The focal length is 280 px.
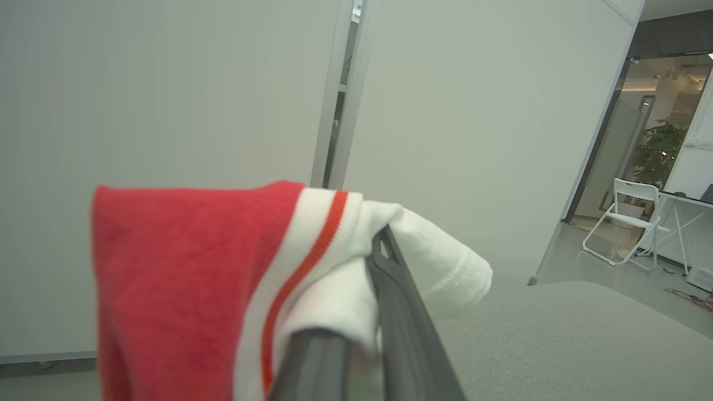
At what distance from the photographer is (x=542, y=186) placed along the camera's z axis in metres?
0.991

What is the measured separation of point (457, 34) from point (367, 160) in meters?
0.392

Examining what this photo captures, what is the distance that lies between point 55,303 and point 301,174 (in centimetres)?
58.0

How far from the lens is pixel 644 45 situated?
3.006m

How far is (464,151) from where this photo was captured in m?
0.805

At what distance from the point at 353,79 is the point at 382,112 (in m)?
0.105

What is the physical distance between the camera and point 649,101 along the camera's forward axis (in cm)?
342.8

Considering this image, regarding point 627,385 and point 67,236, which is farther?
point 67,236

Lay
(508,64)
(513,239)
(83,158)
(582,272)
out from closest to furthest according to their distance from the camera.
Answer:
(83,158), (508,64), (513,239), (582,272)

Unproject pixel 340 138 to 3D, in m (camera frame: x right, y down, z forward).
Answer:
(-0.039, -0.148, 0.662)

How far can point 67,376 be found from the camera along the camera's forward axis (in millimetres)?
567

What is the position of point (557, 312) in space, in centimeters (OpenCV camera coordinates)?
(45.2, 25.4, 59.7)

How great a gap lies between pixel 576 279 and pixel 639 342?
1.792 metres

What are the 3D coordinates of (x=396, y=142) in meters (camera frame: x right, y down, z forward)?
(0.107, -0.150, 0.716)

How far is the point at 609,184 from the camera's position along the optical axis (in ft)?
12.106

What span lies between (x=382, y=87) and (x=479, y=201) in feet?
1.635

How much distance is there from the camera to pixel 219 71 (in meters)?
0.525

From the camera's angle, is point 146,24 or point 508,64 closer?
point 146,24

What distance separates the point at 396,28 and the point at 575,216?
14.508ft

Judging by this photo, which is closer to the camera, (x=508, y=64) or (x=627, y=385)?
(x=627, y=385)

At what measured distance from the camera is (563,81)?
0.870m

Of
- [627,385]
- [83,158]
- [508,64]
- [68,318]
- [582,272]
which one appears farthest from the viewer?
[582,272]

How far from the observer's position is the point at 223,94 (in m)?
0.540
